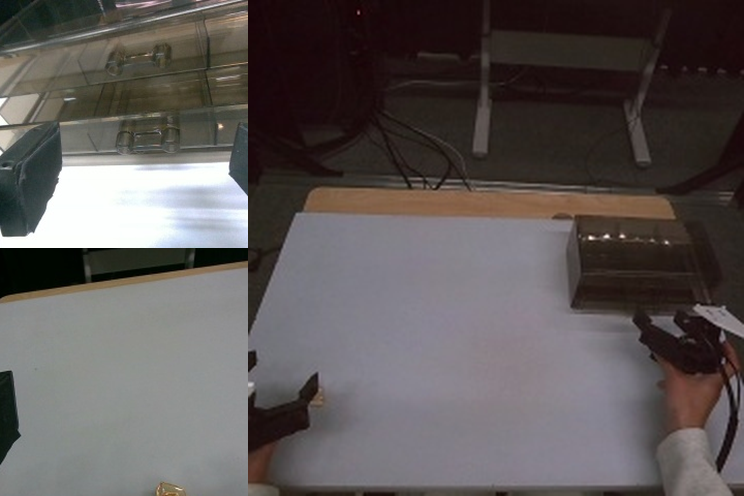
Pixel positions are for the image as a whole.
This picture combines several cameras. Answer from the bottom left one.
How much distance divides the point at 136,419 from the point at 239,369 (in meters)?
0.122

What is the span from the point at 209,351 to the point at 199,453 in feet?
0.444

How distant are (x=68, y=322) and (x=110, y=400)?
17.1 centimetres

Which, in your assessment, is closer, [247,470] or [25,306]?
[247,470]

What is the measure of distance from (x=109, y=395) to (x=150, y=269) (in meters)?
1.723

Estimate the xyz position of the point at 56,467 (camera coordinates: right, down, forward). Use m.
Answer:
(-0.048, 0.067, 0.177)

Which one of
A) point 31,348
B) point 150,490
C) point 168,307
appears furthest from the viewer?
point 168,307

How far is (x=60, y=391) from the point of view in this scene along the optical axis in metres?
0.241

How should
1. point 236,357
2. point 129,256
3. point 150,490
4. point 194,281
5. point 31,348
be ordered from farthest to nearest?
point 129,256, point 194,281, point 31,348, point 236,357, point 150,490

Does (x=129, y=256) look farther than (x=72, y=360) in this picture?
Yes

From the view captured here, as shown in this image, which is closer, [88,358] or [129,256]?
[88,358]

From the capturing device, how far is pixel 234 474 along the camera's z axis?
0.553 feet

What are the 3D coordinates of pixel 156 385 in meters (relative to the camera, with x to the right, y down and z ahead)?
(0.030, 0.013, 0.242)

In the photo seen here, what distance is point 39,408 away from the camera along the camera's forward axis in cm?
22.3

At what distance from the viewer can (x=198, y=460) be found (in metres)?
0.178

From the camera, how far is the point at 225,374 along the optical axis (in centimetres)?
25.0

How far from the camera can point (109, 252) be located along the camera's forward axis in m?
1.643

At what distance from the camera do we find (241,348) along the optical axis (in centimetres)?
28.6

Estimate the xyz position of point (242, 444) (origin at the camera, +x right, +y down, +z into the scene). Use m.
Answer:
(0.086, 0.053, 0.186)

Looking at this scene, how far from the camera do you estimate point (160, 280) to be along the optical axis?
0.471 m

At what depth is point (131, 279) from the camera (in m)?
0.511

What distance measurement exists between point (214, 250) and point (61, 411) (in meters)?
2.033

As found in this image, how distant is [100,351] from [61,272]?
4.928ft
